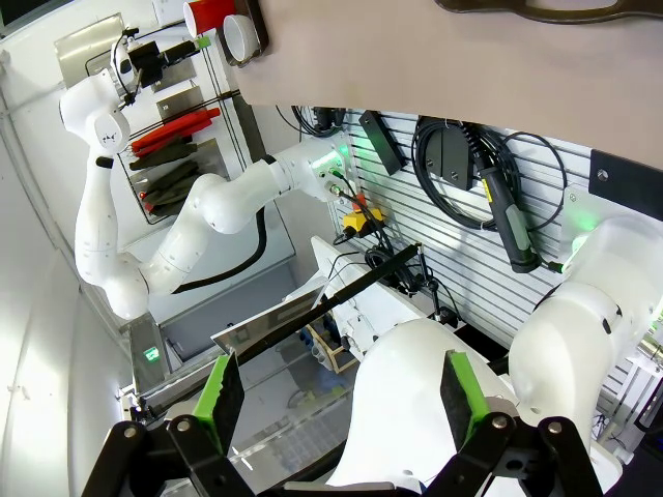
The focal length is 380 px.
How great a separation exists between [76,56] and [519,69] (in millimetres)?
4807

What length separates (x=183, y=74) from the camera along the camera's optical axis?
390.9cm

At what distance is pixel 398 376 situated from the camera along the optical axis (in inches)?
11.31

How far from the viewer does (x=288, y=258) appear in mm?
5052

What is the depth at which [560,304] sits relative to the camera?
1.066 ft

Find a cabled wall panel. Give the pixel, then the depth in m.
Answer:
(465, 165), 0.598 m

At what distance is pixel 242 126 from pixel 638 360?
4533 mm

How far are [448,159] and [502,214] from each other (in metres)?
0.15

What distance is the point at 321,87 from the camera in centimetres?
62.7

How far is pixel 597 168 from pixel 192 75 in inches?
182.12

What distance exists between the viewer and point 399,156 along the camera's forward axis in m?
0.77

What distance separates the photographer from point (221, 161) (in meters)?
4.50

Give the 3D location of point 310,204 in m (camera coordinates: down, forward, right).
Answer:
(-0.533, 3.762, -0.236)

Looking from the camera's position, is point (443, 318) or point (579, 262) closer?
point (579, 262)

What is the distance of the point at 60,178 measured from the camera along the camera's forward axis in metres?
3.64

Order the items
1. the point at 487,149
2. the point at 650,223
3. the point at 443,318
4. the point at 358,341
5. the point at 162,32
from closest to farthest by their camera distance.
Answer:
the point at 650,223
the point at 487,149
the point at 443,318
the point at 358,341
the point at 162,32

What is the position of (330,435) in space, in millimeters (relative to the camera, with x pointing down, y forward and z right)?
(1862, 3616, -27)

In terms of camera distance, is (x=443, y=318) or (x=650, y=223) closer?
(x=650, y=223)
